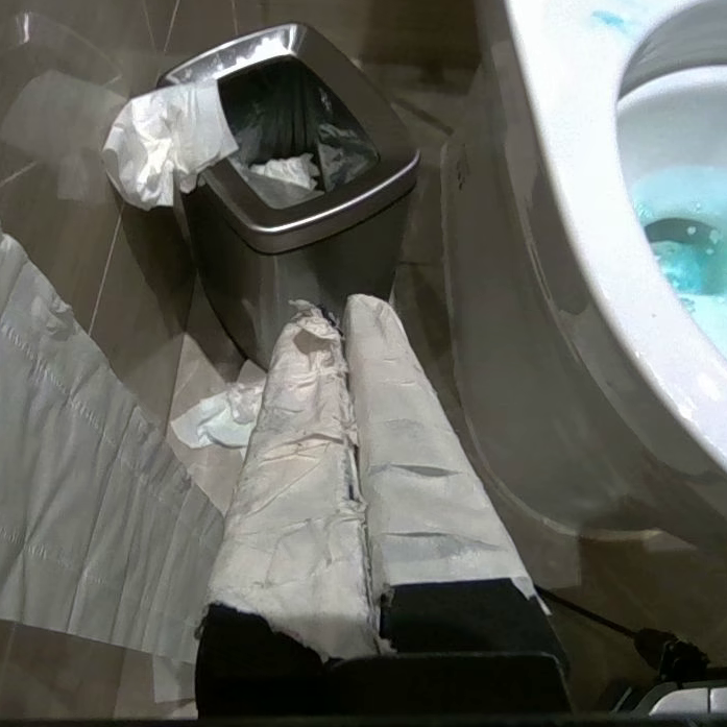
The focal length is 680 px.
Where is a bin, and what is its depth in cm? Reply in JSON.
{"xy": [289, 243], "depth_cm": 55.1}
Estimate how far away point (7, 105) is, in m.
0.379
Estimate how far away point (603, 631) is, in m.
0.671
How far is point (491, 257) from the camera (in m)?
0.715
